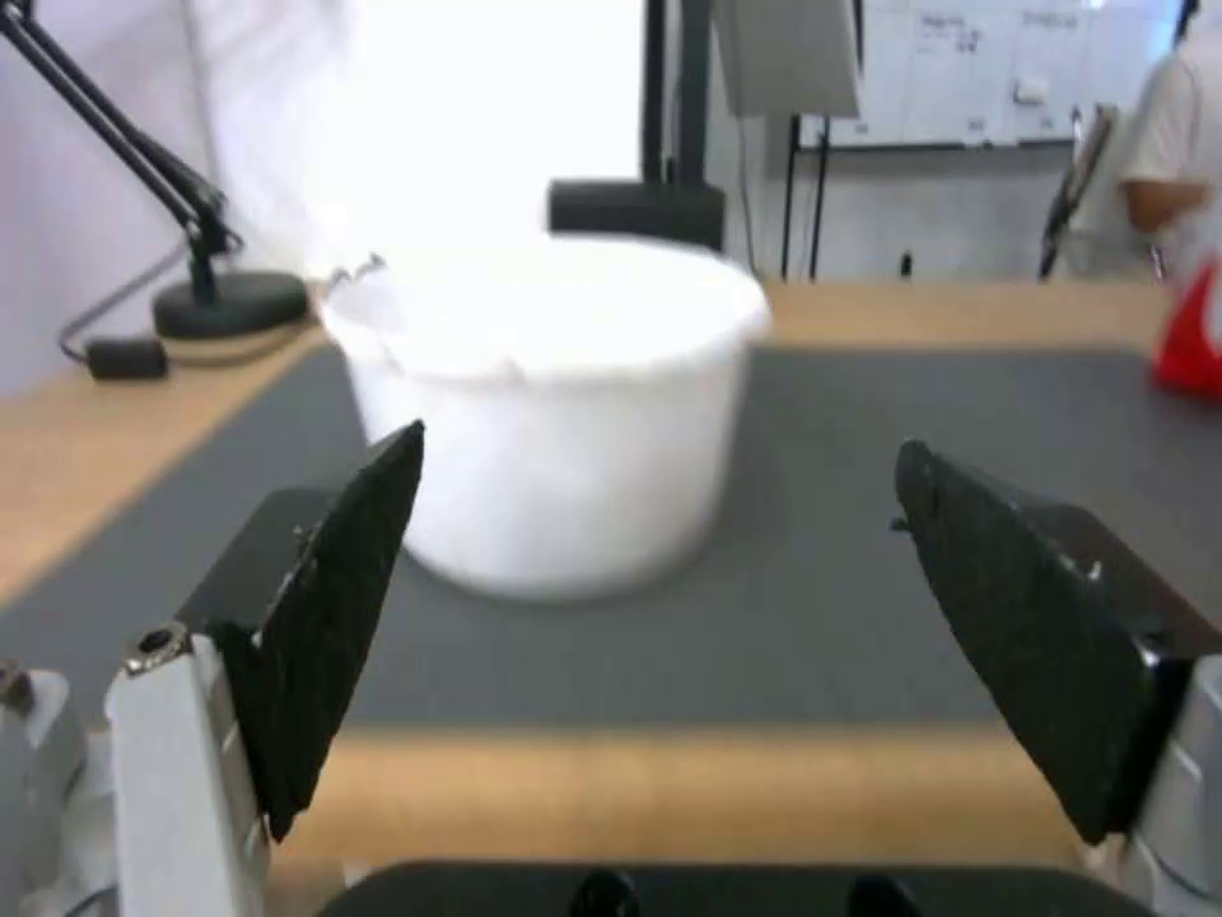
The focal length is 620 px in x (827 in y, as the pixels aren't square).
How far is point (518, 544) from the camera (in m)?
0.279
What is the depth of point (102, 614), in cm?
28.7
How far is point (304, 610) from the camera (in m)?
0.088
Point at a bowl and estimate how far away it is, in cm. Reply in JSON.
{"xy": [547, 409], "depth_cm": 24.7}
